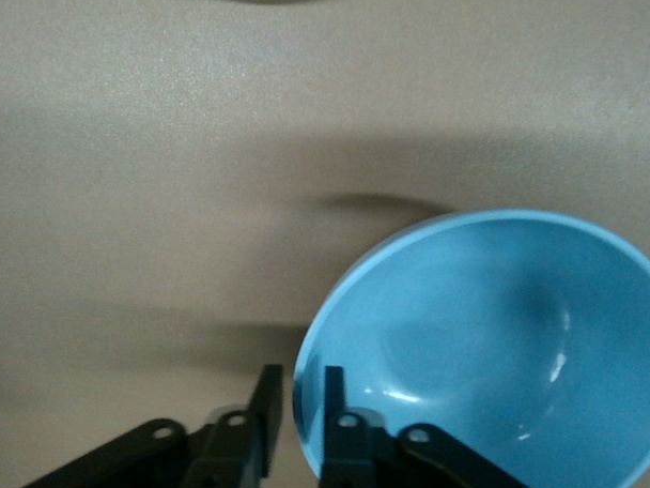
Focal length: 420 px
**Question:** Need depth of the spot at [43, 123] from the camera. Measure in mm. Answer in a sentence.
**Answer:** The z-distance from the camera to the spot at [43, 123] is 169 mm.

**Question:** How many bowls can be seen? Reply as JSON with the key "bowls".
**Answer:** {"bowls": 1}

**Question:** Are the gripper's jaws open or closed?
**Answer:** The gripper is open, with a gap between its two black jaws.

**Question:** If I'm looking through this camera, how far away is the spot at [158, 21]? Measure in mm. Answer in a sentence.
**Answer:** The depth of the spot at [158, 21] is 159 mm.

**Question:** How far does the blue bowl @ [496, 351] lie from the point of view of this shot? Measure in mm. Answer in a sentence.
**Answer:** The blue bowl @ [496, 351] appears at a camera distance of 192 mm.

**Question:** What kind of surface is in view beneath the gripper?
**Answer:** It is a plain, smooth, greyish-beige surface with soft shadows on it.

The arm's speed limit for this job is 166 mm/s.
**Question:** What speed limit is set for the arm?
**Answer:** 166 mm/s

